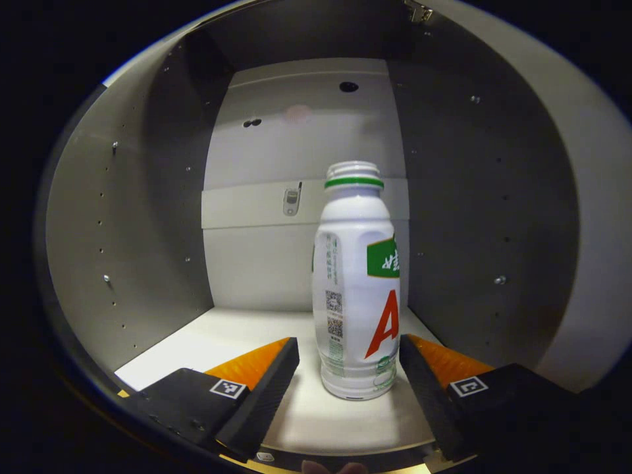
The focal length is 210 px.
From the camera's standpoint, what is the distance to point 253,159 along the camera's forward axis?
0.33 m

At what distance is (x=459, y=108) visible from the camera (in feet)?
0.40

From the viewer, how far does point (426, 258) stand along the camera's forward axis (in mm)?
239

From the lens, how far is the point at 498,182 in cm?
10.0

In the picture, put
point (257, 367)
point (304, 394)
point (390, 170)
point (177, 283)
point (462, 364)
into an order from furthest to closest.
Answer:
point (390, 170), point (177, 283), point (304, 394), point (257, 367), point (462, 364)

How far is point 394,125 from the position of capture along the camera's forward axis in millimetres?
309

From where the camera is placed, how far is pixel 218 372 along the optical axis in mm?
86

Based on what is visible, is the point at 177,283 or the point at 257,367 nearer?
the point at 257,367

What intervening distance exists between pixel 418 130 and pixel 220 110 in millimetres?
396

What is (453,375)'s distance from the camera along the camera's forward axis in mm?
66

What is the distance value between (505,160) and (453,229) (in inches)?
3.97

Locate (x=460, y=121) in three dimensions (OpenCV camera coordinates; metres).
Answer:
(0.125, -0.122, 0.129)

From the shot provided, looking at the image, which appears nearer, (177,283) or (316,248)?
(316,248)

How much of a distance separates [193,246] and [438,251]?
0.37 m

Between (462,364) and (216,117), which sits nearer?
(462,364)

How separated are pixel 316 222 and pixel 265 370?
255mm

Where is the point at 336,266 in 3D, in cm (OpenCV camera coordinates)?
(1.1, 1.9, 11.3)

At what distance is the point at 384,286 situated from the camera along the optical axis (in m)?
0.11

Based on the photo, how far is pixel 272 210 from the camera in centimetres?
33.0

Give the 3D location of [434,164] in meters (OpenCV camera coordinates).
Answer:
(0.133, -0.097, 0.202)

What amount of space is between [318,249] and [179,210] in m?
0.28

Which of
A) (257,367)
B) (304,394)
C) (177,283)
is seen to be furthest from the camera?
(177,283)

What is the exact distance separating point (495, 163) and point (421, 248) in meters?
0.18
